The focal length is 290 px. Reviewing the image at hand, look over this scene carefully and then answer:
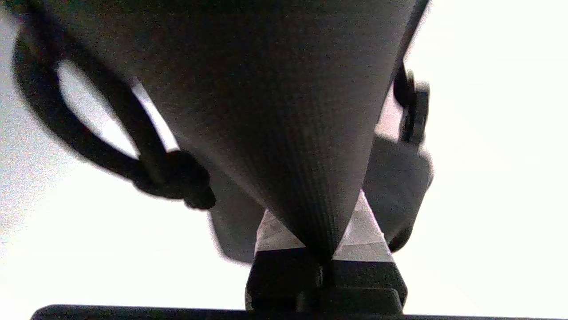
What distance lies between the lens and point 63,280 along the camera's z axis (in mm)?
203

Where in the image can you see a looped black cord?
(88, 129)

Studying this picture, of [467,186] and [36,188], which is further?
[467,186]

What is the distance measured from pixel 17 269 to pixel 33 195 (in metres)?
0.054

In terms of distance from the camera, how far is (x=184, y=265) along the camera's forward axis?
215 mm

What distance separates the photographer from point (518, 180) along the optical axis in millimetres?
278

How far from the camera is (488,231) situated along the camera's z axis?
0.822 feet

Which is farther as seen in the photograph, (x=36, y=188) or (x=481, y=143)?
(x=481, y=143)

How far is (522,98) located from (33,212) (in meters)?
0.484

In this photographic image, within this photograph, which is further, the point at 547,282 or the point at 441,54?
the point at 441,54

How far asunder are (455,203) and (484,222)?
0.029m

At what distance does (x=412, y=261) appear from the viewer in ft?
0.763

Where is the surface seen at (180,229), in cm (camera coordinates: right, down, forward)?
(-8.4, 5.2, 22.7)

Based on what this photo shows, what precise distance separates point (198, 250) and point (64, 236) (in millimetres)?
102

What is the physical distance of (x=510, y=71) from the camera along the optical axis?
34.7cm

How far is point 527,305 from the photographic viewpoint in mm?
226

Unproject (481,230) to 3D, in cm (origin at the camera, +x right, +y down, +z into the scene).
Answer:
(17.2, 5.8, 25.0)

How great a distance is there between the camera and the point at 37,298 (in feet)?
0.647
